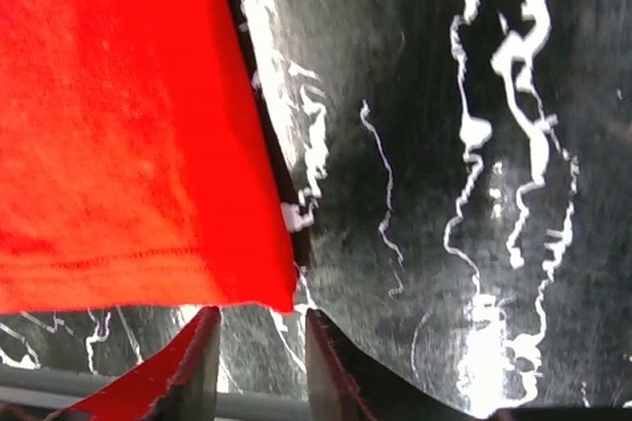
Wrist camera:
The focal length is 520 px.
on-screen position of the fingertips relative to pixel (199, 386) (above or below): above
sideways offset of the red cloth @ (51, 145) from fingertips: 6.7 cm left
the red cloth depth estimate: 16.6 cm
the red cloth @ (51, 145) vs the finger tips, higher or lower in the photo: higher
